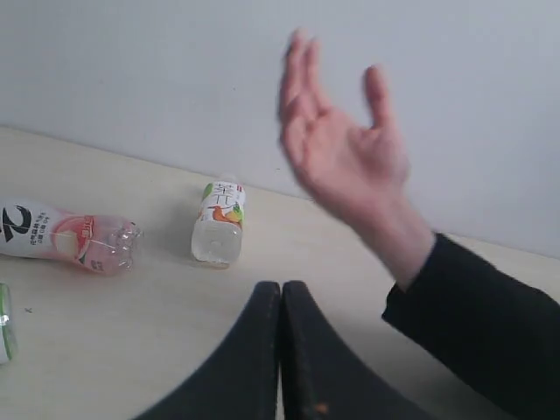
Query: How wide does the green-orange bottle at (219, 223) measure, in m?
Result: 0.059 meters
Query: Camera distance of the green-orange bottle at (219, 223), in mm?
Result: 532 millimeters
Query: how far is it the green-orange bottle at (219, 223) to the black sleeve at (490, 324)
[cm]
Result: 31.9 centimeters
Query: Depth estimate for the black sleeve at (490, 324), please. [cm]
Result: 31.5 centimeters
